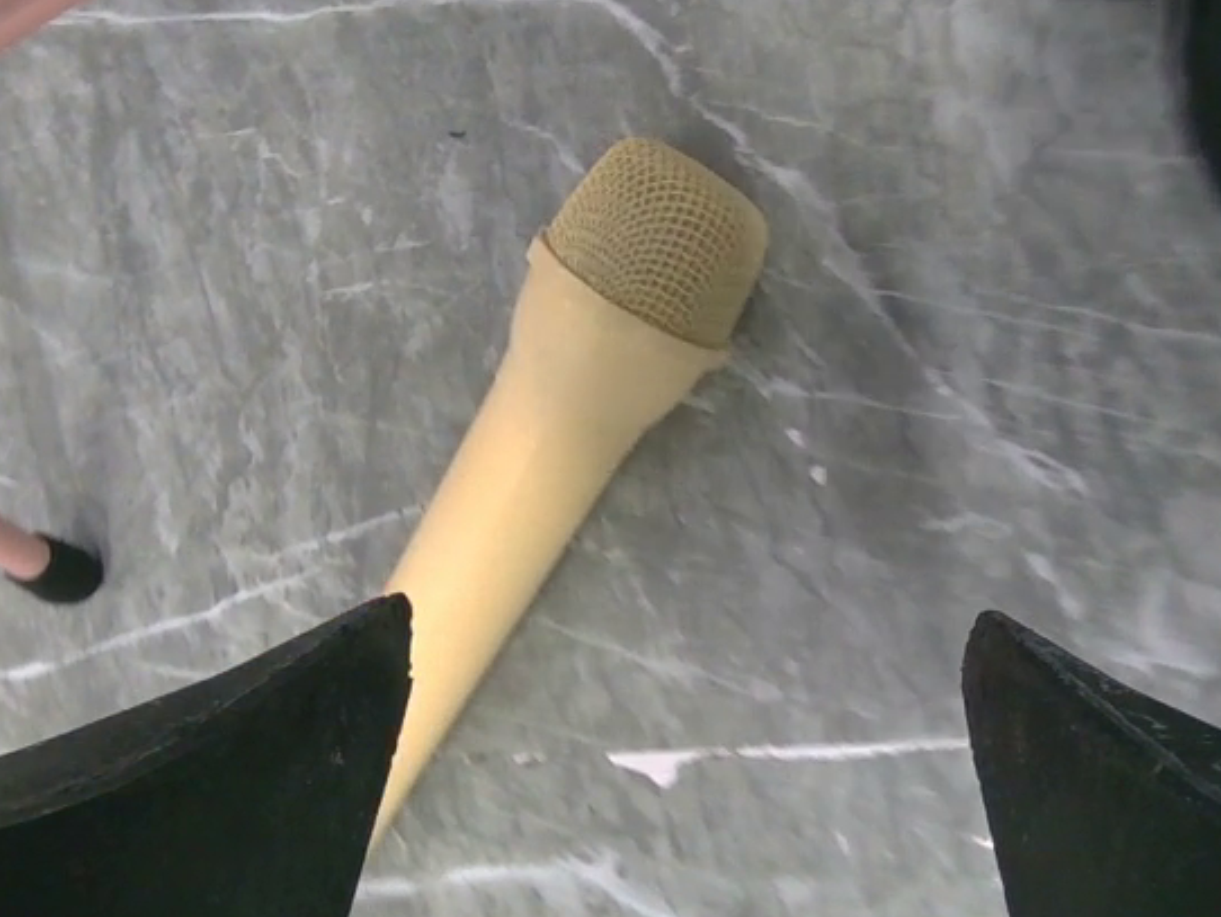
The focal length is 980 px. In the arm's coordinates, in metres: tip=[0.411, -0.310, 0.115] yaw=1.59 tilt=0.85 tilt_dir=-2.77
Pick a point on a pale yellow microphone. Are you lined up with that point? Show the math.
Pale yellow microphone: pixel (562, 408)
Where the gripper would land if lowered straight down: (842, 550)
Offset right in the picture ≈ -0.051 m
Offset up in the picture ≈ 0.034 m
Picture right, in the arm's axes = (cos(yaw), sin(yaw)) = (cos(1.59), sin(1.59)) = (-0.019, 1.000)
Picture up, in the arm's axes = (-sin(yaw), cos(yaw)) = (-1.000, -0.019)
Move = offset right * picture right + offset up * picture up = -0.051 * (-0.019, 1.000) + 0.034 * (-1.000, -0.019) = (-0.033, -0.052) m
Goal = tip + move = (0.411, -0.310) + (-0.033, -0.052) = (0.378, -0.362) m
Distance to move = sqrt((-0.033)^2 + (-0.052)^2) = 0.062 m
Lined up (within 0.02 m)? 0.062 >= 0.02, so no
